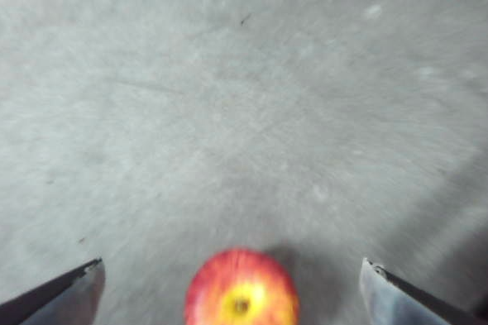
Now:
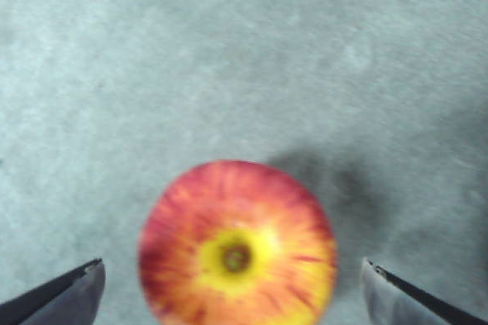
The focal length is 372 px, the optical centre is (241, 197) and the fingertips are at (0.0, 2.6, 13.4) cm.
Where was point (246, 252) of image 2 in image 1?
[246, 303]
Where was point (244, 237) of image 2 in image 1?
[246, 292]
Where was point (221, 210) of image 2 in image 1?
[235, 276]
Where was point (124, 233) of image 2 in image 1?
[164, 293]
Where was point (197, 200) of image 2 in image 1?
[223, 269]
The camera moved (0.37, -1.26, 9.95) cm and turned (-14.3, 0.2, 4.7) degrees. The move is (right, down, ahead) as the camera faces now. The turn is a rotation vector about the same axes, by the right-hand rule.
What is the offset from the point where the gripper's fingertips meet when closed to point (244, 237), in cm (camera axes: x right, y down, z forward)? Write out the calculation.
In image 1: (246, 292)
Lens distortion: small
With the camera's turn undone = (246, 292) rotated by (14.3, -0.2, -4.7) degrees = (248, 197)
Disparity in y = 197 - 237 = -40 px
Pixels from centre = 197 - 197 = 0 px
Depth = (focal length × move down - pixels from centre × move ahead) / disparity = (372 × (-1.26) - 0 × 9.95) / (-40) = (-468.72 - 0) / (-40) = -468.72 / (-40) = 11.7 cm
Right of the camera = (x - centre x) × depth / focal length = (244 - 241) × 11.7 / 372 = 0.1 cm
Down from the camera = (y - centre y) × depth / focal length = (237 - 197) × 11.7 / 372 = 1.3 cm
From the fingertips = (right, down, depth) - fingertips = (0.1, 1.3, 11.7) - (0.0, 2.6, 13.4) = (0.1, -1.3, -1.7) cm
Is that point where the fingertips would close? no
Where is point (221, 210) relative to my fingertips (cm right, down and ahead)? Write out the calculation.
In image 1: (235, 276)
Lens distortion: small
With the camera's turn undone = (235, 276) rotated by (14.3, -0.2, -4.7) degrees = (236, 182)
Disparity in y = 182 - 210 = -28 px
Pixels from centre = 182 - 197 = -15 px
Depth = (focal length × move down - pixels from centre × move ahead) / disparity = (372 × (-1.26) - (-15) × 9.95) / (-28) = (-468.72 - (-149.25)) / (-28) = -319.47 / (-28) = 11.4 cm
Right of the camera = (x - centre x) × depth / focal length = (221 - 241) × 11.4 / 372 = -0.6 cm
Down from the camera = (y - centre y) × depth / focal length = (210 - 197) × 11.4 / 372 = 0.4 cm
From the fingertips = (right, down, depth) - fingertips = (-0.6, 0.4, 11.4) - (0.0, 2.6, 13.4) = (-0.6, -2.2, -2.0) cm
Is that point where the fingertips would close? no
